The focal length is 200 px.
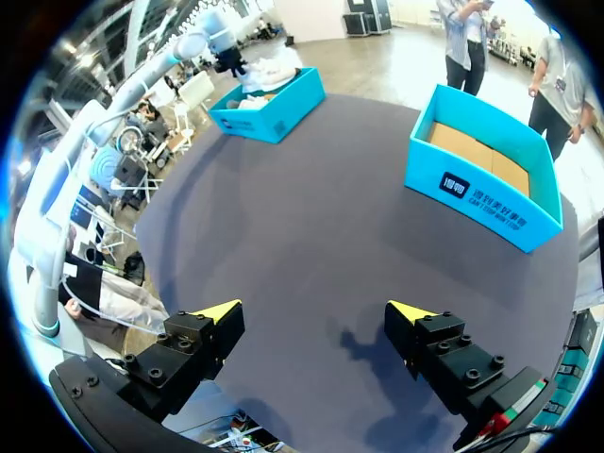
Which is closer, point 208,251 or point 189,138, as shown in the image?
point 208,251

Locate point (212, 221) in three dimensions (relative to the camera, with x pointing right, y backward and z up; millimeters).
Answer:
(-304, -534, 32)

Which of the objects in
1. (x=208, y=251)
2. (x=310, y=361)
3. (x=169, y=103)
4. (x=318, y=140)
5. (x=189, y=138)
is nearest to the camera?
(x=310, y=361)

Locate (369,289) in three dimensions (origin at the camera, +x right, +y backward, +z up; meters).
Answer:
(0.101, -0.351, -0.106)

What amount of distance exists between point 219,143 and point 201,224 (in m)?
0.395

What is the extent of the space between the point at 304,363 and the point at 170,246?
57.5 cm

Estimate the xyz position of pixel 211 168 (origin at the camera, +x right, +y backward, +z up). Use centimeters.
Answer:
(-39.1, -65.2, 24.1)

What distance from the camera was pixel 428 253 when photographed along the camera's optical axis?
0.342 meters

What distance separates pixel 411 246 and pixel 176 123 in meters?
3.243

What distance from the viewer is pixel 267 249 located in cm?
44.3

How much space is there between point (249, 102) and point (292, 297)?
2.221 ft

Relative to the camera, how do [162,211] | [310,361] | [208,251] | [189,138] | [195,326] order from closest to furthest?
[195,326] < [310,361] < [208,251] < [162,211] < [189,138]

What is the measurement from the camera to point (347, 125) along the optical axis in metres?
0.542

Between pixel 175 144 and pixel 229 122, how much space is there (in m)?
1.783

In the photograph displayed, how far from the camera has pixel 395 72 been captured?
202.1 cm

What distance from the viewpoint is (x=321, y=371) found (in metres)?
0.309

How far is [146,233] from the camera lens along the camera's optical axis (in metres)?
0.652

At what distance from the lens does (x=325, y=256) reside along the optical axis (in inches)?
15.77

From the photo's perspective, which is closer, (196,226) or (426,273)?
(426,273)

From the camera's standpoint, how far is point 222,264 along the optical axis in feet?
1.517

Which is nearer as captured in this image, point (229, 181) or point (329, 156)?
point (329, 156)

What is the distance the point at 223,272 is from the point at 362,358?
37.4cm

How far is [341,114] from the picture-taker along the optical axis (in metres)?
0.573
